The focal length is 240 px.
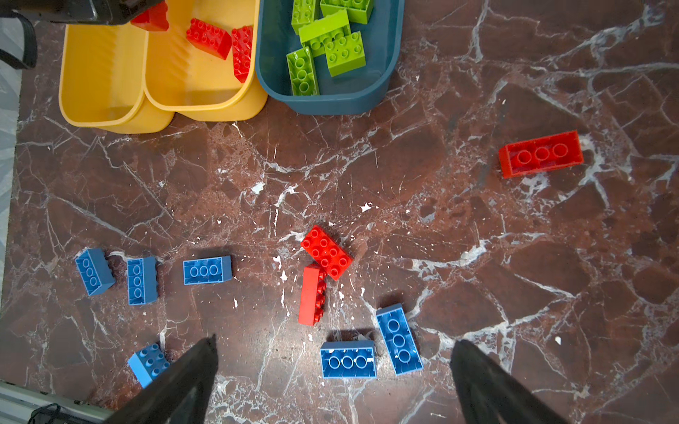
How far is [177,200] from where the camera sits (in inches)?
14.88

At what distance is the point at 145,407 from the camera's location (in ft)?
0.20

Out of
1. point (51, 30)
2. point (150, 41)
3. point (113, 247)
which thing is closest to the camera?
point (150, 41)

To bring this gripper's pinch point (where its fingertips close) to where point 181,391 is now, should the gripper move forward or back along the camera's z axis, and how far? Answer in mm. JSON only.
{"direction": "back", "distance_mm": 22}

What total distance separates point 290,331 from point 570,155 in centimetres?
37.1

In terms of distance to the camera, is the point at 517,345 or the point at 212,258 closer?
the point at 517,345

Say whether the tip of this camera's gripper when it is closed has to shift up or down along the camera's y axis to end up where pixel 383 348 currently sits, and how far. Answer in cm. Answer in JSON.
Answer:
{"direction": "down", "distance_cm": 10.4}

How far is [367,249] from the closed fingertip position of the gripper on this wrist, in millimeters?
216

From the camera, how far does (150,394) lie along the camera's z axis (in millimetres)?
66

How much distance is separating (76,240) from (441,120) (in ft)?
2.03

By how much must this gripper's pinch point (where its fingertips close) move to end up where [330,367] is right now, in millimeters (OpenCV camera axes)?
(1, 124, 197)

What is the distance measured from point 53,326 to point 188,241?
32.1cm

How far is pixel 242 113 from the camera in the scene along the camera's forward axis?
327 mm

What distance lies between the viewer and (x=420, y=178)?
0.965ft

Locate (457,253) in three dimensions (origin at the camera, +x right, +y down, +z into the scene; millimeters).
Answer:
(149, 44, 280)

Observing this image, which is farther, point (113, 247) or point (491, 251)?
point (113, 247)

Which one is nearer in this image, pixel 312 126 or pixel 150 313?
pixel 312 126

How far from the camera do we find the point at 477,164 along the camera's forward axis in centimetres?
28.0

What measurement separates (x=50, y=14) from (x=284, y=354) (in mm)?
395

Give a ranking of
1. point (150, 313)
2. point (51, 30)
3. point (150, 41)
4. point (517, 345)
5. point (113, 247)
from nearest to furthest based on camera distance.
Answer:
point (517, 345)
point (150, 41)
point (150, 313)
point (113, 247)
point (51, 30)

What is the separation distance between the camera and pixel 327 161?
0.32 m

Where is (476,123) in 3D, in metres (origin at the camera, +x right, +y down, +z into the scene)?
(0.173, -0.100, 0.283)

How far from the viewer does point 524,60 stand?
27.5 cm

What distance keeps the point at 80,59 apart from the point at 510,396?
0.60 meters

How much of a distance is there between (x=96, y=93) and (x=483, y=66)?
1.904 ft

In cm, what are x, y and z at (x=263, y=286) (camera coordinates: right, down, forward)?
(-9.3, 9.5, 33.5)

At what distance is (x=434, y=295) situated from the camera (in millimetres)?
283
